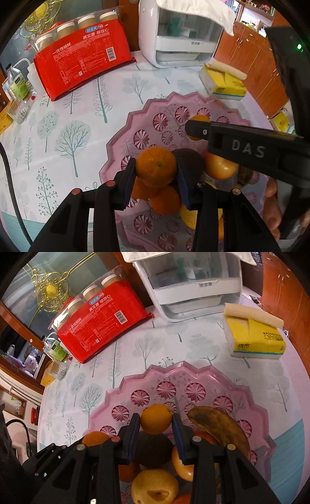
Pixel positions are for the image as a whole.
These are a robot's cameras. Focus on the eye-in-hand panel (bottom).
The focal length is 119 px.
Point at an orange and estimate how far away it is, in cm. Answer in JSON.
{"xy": [156, 418], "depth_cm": 10.8}
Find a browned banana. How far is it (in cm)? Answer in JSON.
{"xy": [219, 426], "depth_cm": 11.3}
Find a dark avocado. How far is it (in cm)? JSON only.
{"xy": [152, 450], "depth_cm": 13.5}
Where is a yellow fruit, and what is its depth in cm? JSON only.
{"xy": [155, 486], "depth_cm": 10.7}
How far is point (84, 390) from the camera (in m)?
0.314
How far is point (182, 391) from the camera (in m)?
0.167
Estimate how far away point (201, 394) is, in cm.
15.4
